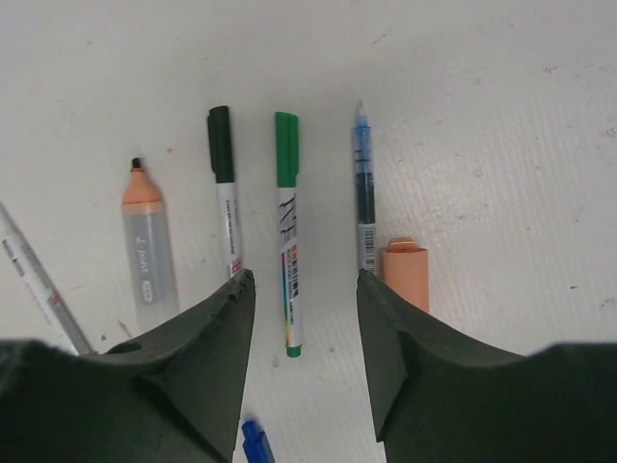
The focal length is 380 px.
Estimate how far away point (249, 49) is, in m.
0.21
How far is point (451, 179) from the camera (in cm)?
20.7
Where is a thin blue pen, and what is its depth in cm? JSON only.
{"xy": [362, 140], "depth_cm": 20.3}
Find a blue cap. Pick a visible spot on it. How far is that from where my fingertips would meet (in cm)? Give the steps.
Where the fingertips would meet: pixel (306, 278), depth ~ 14.9 cm
Blue cap: pixel (255, 446), depth ~ 23.0 cm
Forward = object depth - fingertip depth = 23.0 - 14.9 = 8.1 cm
Right of the fingertips ~ -3.2 cm
Down from the fingertips ~ 11.3 cm
Total distance = sqrt(forward**2 + right**2 + down**2) = sqrt(8.1**2 + (-3.2)**2 + 11.3**2) = 14.3 cm
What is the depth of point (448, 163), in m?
0.21
